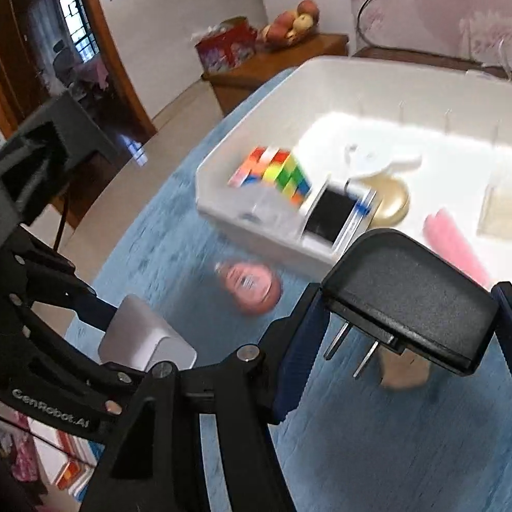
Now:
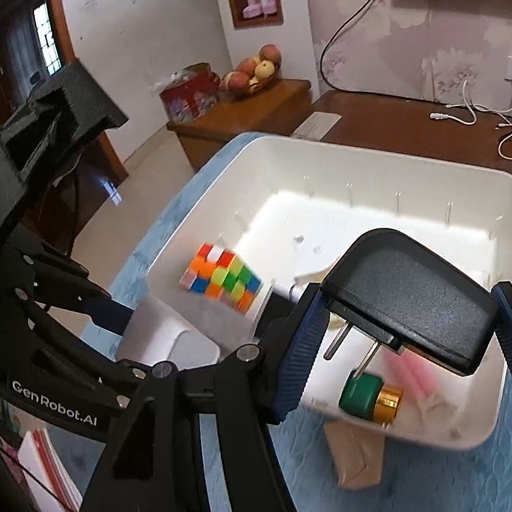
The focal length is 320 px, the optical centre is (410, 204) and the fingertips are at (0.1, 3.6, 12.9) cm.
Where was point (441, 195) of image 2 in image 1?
[489, 115]
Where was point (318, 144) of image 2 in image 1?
[372, 64]
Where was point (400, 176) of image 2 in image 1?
[450, 96]
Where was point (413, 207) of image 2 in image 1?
[461, 126]
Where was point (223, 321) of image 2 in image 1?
[274, 214]
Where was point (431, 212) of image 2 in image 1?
[478, 132]
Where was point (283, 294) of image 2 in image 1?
[337, 190]
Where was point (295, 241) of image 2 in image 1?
[348, 149]
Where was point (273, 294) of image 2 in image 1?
[326, 191]
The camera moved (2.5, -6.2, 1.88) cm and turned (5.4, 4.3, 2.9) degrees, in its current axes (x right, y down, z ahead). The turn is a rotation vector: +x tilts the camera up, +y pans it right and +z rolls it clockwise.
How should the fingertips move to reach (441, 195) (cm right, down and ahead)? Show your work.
Match in image 1: (489, 115)
Lens distortion: too large to triangulate
Estimated depth ≈ 33.5 cm
Right of the camera = (x − centre x) × depth ÷ focal length = (441 − 410) × 33.5 ÷ 320 = 3.2 cm
Down from the camera = (y − centre y) × depth ÷ focal length = (195 − 204) × 33.5 ÷ 320 = -0.9 cm
From the fingertips = (right, down, depth) − fingertips = (3.2, -0.9, 33.5) − (0.1, 3.6, 12.9) = (3.1, -4.5, 20.6) cm
If I closed now, would that point be between the fingertips? no
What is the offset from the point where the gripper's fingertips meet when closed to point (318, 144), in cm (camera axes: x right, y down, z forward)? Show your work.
Match in image 1: (372, 64)
Lens distortion: too large to triangulate
Estimated depth ≈ 33.2 cm
Right of the camera ≈ -10.0 cm
Down from the camera ≈ -6.4 cm
From the fingertips = (right, down, depth) − fingertips = (-10.0, -6.4, 33.2) − (0.1, 3.6, 12.9) = (-10.1, -10.0, 20.3) cm
If I closed now, would that point be between the fingertips? no
